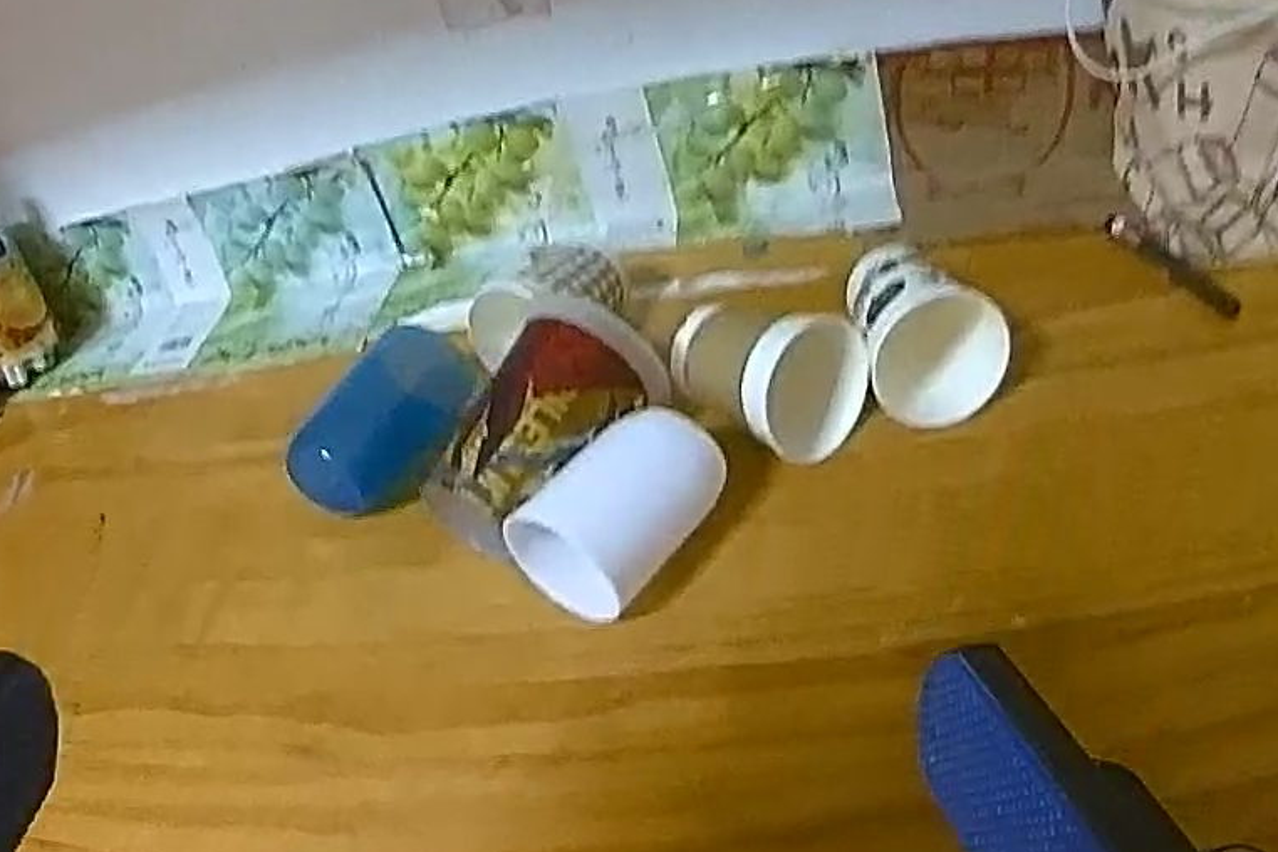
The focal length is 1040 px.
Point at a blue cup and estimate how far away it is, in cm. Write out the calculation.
Position in the image: (383, 423)
Edges: (317, 507), (456, 346)
Size in the image = sqrt((456 - 317)**2 + (507 - 346)**2) = 213 px
Physical size ~ 11.7 cm
Distance = focal length * physical size / size in the image = 1040 * 11.7 / 213 = 57.1 cm
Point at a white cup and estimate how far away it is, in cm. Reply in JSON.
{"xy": [616, 514], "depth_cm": 44.0}
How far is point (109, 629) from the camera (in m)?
0.54
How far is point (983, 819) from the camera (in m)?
0.09
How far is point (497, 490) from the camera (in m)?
0.47
